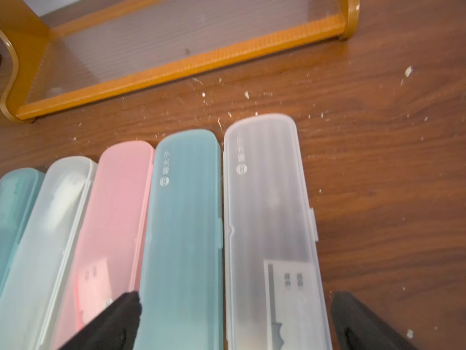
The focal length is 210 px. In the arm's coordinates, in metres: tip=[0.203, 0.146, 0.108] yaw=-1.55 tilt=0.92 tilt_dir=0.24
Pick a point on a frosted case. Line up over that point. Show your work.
Frosted case: at (278, 335)
Going straight down, the gripper lands at: (254, 297)
Gap right in the image: about 0.015 m
Gap up in the image: about -0.024 m
Image right, in the arm's axes = (cos(yaw), sin(yaw)) = (cos(-1.55), sin(-1.55)) = (0.021, -1.000)
Image up, in the arm's axes = (-sin(yaw), cos(yaw)) = (1.000, 0.021)
Move = gap right * image right + gap up * image up = 0.015 * (0.021, -1.000) + (-0.024) * (1.000, 0.021) = (-0.024, -0.016) m
New position = tip + move = (0.203, 0.146) + (-0.024, -0.016) = (0.179, 0.130) m
Distance to move = sqrt((-0.024)^2 + (-0.016)^2) = 0.029 m
Lined up to begin with (within 0.02 m)? 0.029 >= 0.02, so no
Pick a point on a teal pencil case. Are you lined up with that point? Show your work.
Teal pencil case: at (179, 341)
Going straight down, the gripper lands at: (254, 297)
Gap right in the image: about -0.063 m
Gap up in the image: about -0.031 m
Image right, in the arm's axes = (cos(yaw), sin(yaw)) = (cos(-1.55), sin(-1.55)) = (0.021, -1.000)
Image up, in the arm's axes = (-sin(yaw), cos(yaw)) = (1.000, 0.021)
Move = gap right * image right + gap up * image up = -0.063 * (0.021, -1.000) + (-0.031) * (1.000, 0.021) = (-0.032, 0.062) m
New position = tip + move = (0.203, 0.146) + (-0.032, 0.062) = (0.171, 0.208) m
Distance to move = sqrt((-0.032)^2 + 0.062^2) = 0.070 m
Lined up (within 0.02 m)? 0.070 >= 0.02, so no
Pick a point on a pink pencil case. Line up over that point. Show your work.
Pink pencil case: at (105, 272)
Going straight down, the gripper lands at: (254, 297)
Gap right in the image: about -0.145 m
Gap up in the image: about 0.018 m
Image right, in the arm's axes = (cos(yaw), sin(yaw)) = (cos(-1.55), sin(-1.55)) = (0.021, -1.000)
Image up, in the arm's axes = (-sin(yaw), cos(yaw)) = (1.000, 0.021)
Move = gap right * image right + gap up * image up = -0.145 * (0.021, -1.000) + 0.018 * (1.000, 0.021) = (0.015, 0.145) m
New position = tip + move = (0.203, 0.146) + (0.015, 0.145) = (0.218, 0.291) m
Distance to move = sqrt(0.015^2 + 0.145^2) = 0.146 m
Lined up to begin with (within 0.02 m)? 0.146 >= 0.02, so no
